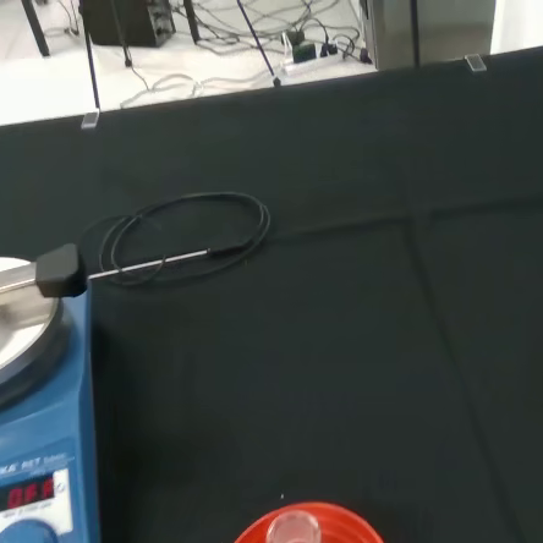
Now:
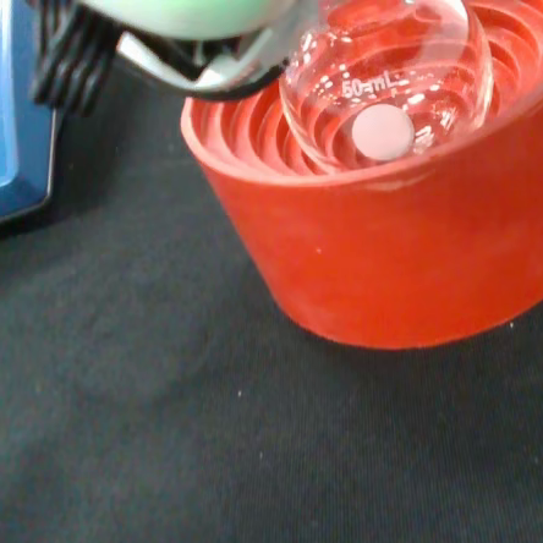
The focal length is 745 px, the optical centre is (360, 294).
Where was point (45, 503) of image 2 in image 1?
out of view
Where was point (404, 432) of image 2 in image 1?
out of view
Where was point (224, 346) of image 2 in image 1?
out of view
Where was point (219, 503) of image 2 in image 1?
out of view
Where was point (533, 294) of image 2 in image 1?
out of view
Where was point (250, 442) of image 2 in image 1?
out of view
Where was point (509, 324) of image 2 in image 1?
out of view
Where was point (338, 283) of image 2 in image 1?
out of view
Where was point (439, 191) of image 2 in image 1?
out of view
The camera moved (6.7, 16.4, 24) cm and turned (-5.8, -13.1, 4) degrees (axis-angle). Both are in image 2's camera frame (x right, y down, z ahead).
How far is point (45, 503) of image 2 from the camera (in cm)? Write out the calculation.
Match in image 1: out of view, so can't triangulate
Estimated depth ~ 17.2 cm
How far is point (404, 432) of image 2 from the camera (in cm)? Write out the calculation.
Match in image 1: out of view, so can't triangulate
Estimated depth ~ 15.7 cm
